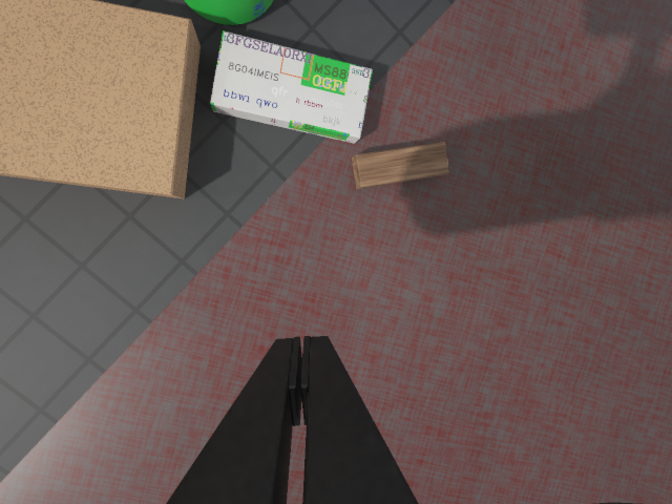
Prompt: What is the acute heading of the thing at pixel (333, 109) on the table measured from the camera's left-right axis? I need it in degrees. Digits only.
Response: 11

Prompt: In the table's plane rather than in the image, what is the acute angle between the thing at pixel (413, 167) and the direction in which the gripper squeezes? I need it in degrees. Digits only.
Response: 6

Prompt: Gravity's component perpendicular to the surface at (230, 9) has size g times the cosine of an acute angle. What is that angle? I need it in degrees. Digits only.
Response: 90

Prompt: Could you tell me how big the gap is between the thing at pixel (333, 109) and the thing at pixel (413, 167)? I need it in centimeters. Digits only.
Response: 0.8

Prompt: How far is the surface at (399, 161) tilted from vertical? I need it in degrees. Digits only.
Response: 90

